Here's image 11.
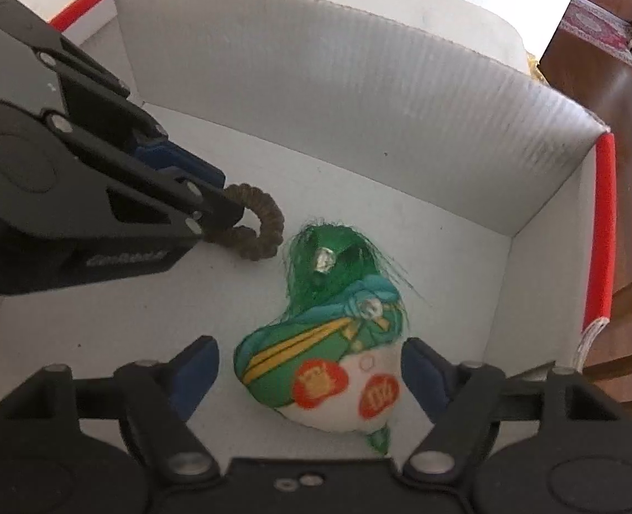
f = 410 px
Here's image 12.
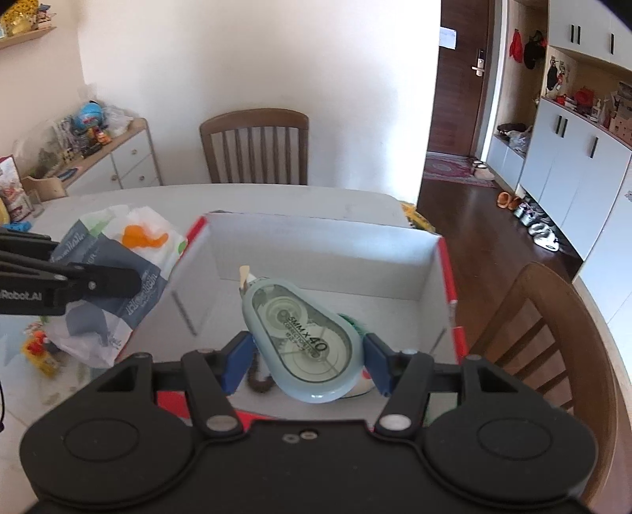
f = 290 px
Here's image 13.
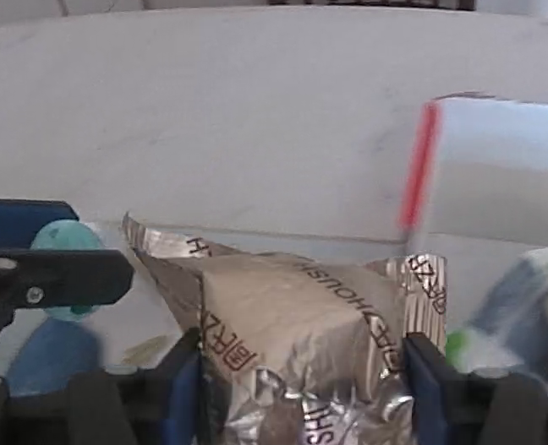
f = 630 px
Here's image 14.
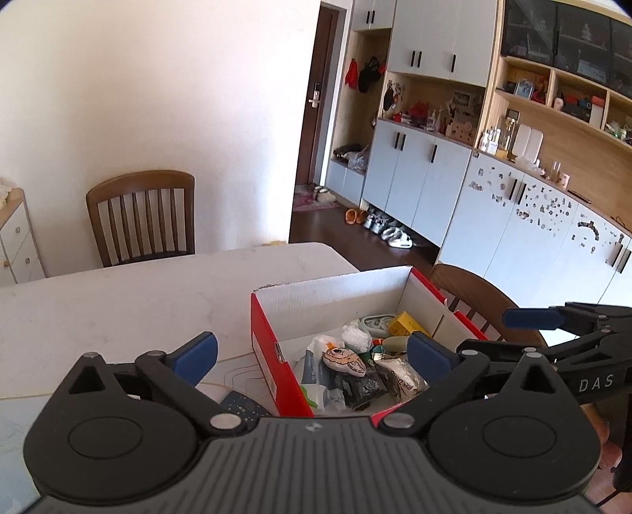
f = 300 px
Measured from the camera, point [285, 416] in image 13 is 5 inches away.
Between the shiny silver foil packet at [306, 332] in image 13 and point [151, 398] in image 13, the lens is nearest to point [151, 398] in image 13.
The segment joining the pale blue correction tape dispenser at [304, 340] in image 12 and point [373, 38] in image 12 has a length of 47 inches.
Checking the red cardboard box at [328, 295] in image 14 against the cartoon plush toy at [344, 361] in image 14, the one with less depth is the cartoon plush toy.
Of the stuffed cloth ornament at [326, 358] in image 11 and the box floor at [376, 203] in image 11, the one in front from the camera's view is the stuffed cloth ornament.
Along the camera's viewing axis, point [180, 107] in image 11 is 10 inches out.
